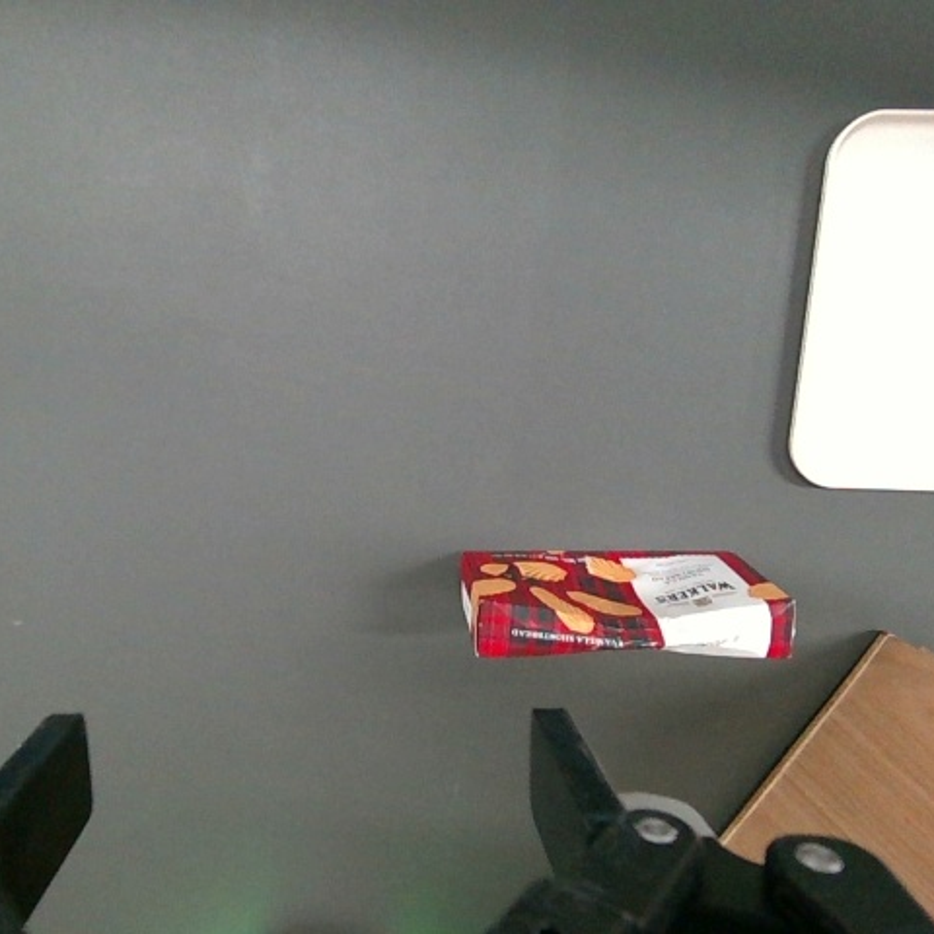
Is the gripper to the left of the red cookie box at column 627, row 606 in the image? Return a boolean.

true

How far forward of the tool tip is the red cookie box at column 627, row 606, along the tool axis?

That'd be 34 centimetres.

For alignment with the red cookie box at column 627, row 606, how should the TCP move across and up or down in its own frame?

It's 20 centimetres to the right and 10 centimetres down in the gripper's frame.

